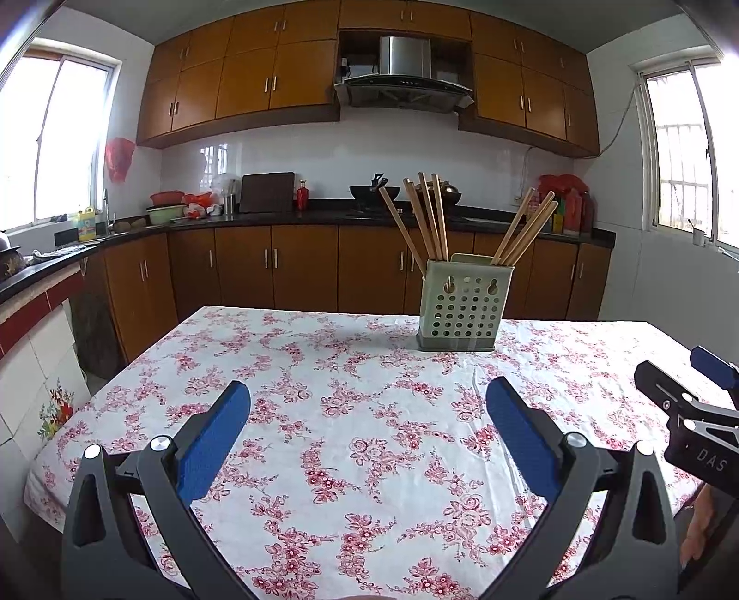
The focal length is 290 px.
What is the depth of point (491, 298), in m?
0.394
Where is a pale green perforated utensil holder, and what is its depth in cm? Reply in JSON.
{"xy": [465, 292], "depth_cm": 39.0}
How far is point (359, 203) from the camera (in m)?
1.708
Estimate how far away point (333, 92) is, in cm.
139.5
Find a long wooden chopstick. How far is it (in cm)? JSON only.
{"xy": [409, 184], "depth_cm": 31.3}
